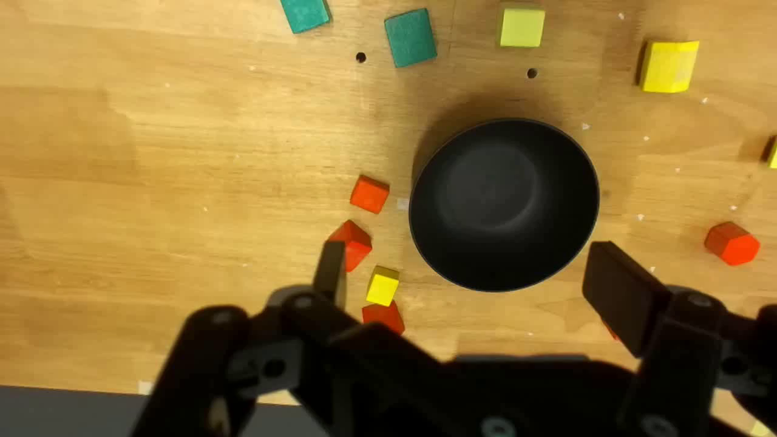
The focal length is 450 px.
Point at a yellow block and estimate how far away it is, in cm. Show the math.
Location: (670, 56)
Opposite edges: (670, 42), (670, 92)
Span in pixels = 92 - 42 = 50 px
Physical span: about 4.1 cm
Depth = focal length * physical span / span in pixels = 450 * 4.1 / 50 = 36.9 cm
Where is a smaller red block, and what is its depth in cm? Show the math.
Location: (371, 190)
Opposite edges: (354, 188), (384, 200)
Span in pixels = sqrt((384 - 354)^2 + (200 - 188)^2) = 32 px
Physical span: about 3.3 cm
Depth = focal length * physical span / span in pixels = 450 * 3.3 / 32 = 46.4 cm
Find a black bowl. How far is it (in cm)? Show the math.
Location: (505, 190)
Opposite edges: (504, 119), (504, 291)
Span in pixels = 291 - 119 = 172 px
Physical span: about 16.5 cm
Depth = focal length * physical span / span in pixels = 450 * 16.5 / 172 = 43.2 cm
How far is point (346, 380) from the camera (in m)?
0.093
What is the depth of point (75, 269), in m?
0.515
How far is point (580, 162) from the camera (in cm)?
39.4
